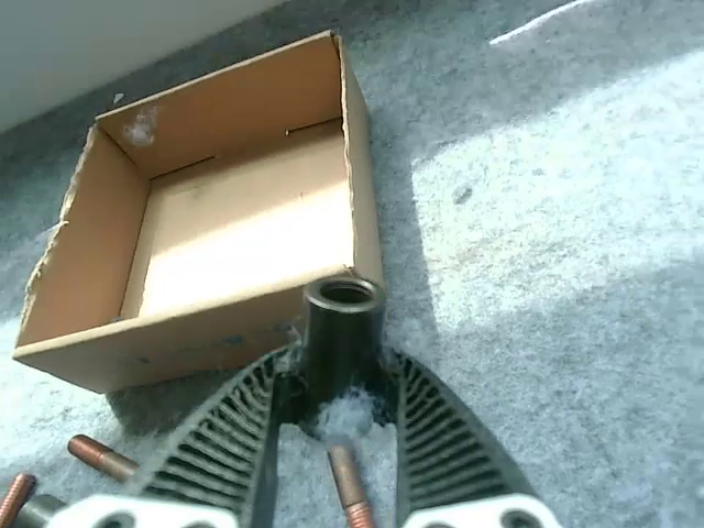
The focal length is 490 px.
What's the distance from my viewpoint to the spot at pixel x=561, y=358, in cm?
Approx. 19.0 centimeters.
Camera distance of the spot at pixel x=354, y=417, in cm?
Approx. 11.0 centimeters.
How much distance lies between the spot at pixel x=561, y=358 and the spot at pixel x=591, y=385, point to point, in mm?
Approx. 14 millimeters.
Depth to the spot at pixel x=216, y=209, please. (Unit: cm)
Approx. 29.7 centimeters.
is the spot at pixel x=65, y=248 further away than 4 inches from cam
Yes.
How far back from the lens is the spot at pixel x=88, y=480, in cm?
Approx. 23.0 centimeters.
